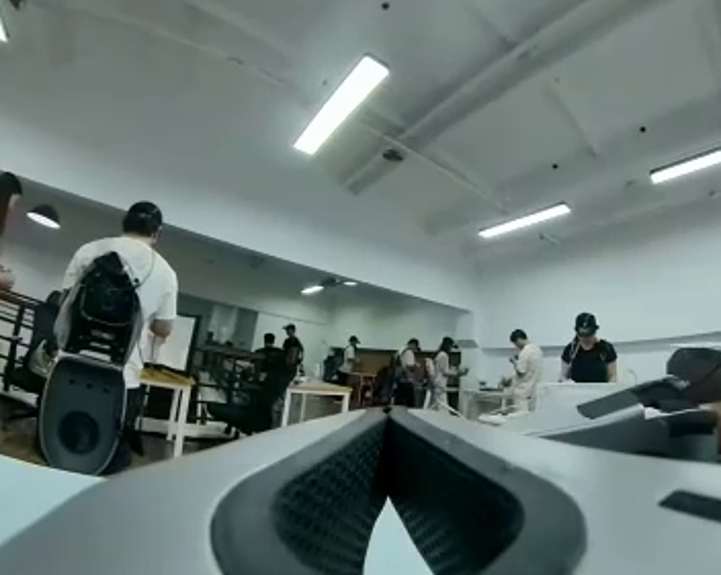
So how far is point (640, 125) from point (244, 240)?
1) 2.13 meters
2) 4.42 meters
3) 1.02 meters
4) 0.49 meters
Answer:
2
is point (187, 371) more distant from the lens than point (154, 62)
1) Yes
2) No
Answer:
2
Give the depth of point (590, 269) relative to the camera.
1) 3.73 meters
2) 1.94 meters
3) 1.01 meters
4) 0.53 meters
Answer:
1
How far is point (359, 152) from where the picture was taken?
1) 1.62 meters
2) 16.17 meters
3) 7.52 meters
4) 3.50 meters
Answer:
4
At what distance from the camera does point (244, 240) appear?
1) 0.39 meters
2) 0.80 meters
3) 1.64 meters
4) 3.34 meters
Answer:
4
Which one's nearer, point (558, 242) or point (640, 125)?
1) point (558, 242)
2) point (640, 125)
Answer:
2
